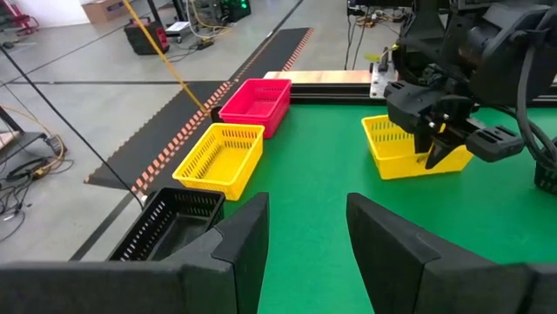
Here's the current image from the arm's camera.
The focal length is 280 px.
What's the range from the camera to point <331, 248> (cm)? Return JSON.
=> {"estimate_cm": 38.0}
What's the range from the camera to point <178, 212> (cm)? Return JSON.
=> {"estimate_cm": 45.8}
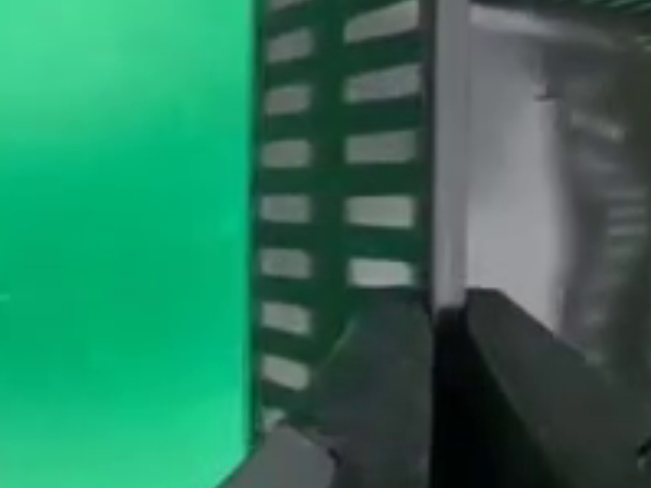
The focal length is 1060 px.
What's the range from the camera to point <583, 414> (cm)? Return JSON.
=> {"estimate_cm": 7.7}
What's the range from the camera to point <135, 358> (cm)? Return JSON.
=> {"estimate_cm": 28.5}
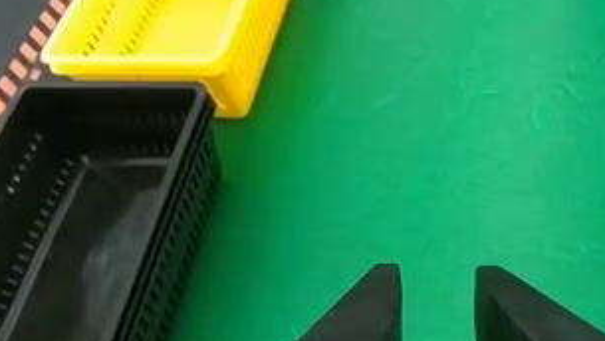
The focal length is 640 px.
What's the range from the camera to point <437, 58> (cm)? Return JSON.
=> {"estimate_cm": 38.7}
What's the range from the camera to point <86, 244> (cm)? Return JSON.
=> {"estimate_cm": 37.2}
